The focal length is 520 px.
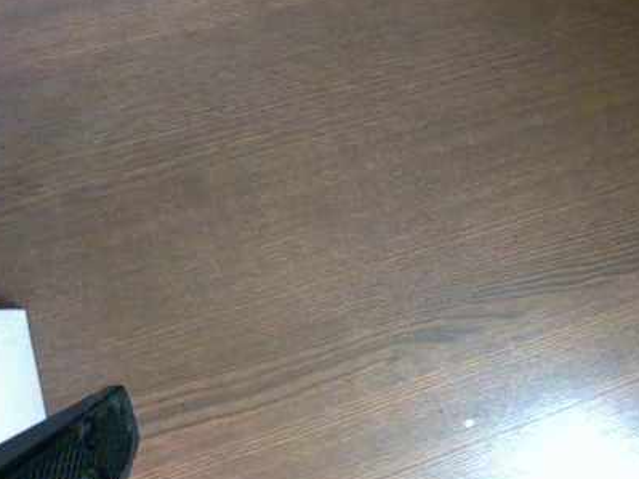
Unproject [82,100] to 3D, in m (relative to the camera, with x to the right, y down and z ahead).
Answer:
(-0.165, -0.099, 0.386)

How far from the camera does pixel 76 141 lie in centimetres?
38.2

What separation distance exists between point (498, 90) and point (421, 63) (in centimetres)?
6.4

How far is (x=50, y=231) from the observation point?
37.3 centimetres

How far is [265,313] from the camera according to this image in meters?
0.368

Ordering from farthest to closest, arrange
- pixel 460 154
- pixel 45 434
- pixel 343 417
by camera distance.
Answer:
pixel 460 154, pixel 343 417, pixel 45 434

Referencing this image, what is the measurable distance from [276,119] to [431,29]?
143mm

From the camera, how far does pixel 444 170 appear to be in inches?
15.07

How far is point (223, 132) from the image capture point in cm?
38.4

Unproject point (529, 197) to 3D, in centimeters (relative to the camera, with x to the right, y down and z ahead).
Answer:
(16.1, -3.2, 38.1)

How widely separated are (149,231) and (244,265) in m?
0.068

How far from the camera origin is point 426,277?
372mm

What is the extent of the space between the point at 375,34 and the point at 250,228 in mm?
178

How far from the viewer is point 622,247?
377 mm

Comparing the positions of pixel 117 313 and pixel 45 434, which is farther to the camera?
pixel 117 313

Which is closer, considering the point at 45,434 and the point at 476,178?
the point at 45,434

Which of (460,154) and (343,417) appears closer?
(343,417)

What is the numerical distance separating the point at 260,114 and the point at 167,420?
0.220 m

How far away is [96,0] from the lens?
0.395 meters

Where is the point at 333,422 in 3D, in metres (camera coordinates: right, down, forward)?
(0.011, 0.125, 0.360)

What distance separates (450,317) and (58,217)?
28.0cm

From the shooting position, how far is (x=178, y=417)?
359mm

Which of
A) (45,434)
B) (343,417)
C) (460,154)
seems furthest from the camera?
(460,154)
